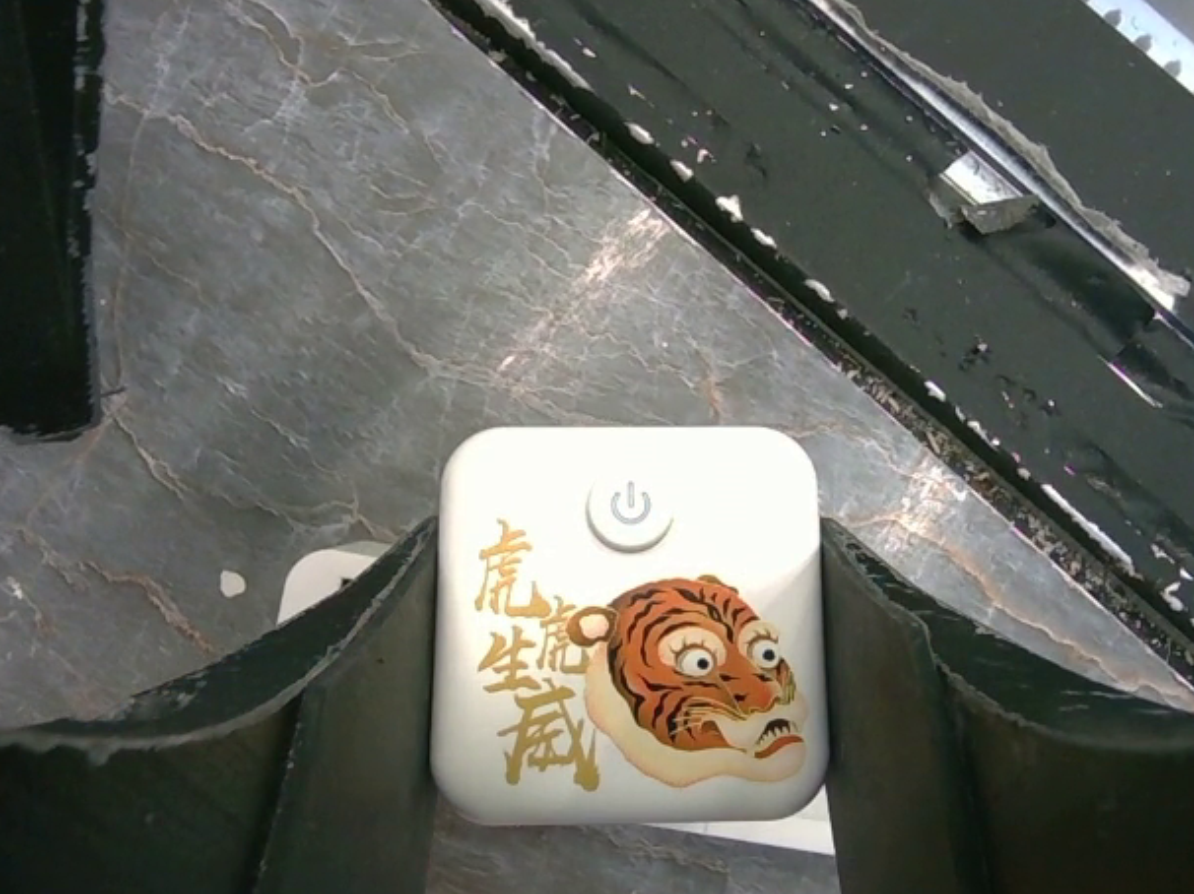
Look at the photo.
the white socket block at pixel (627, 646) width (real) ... 54 millimetres
